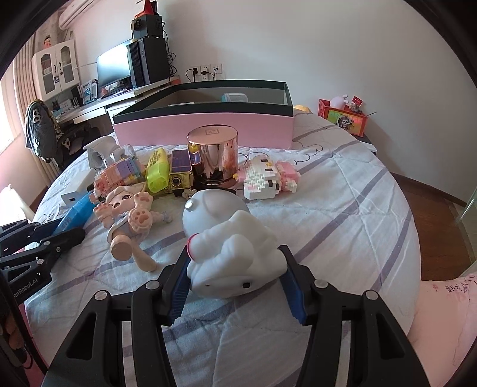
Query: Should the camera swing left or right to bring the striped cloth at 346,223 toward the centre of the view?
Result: right
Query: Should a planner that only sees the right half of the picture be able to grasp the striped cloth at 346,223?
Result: yes
